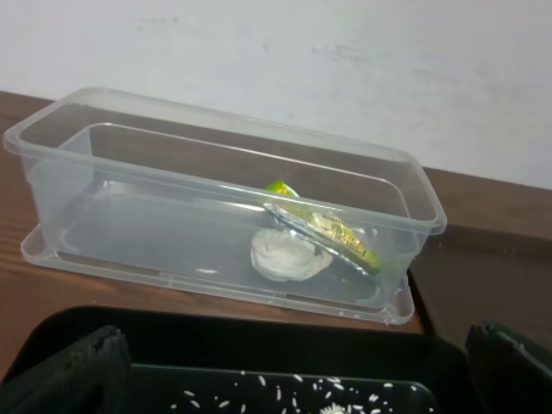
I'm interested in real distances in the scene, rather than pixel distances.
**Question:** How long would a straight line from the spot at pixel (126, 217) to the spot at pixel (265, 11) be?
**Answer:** Approx. 35.2 cm.

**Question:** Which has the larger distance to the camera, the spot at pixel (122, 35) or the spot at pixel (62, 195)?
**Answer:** The spot at pixel (122, 35).

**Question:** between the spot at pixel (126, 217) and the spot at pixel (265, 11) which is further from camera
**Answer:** The spot at pixel (265, 11).

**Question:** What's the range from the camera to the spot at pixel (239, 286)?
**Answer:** Approx. 32.4 cm.

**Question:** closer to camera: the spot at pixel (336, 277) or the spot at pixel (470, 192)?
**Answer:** The spot at pixel (336, 277).

